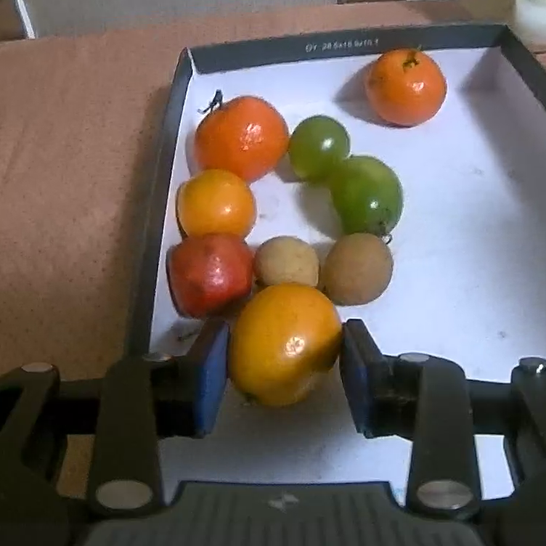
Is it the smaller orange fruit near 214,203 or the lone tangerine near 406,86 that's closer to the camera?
smaller orange fruit
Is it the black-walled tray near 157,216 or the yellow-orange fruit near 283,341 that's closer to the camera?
yellow-orange fruit
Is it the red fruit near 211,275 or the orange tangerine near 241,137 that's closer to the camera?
red fruit
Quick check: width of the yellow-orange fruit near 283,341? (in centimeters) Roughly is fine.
3
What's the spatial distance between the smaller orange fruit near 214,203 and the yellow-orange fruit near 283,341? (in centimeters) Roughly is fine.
8
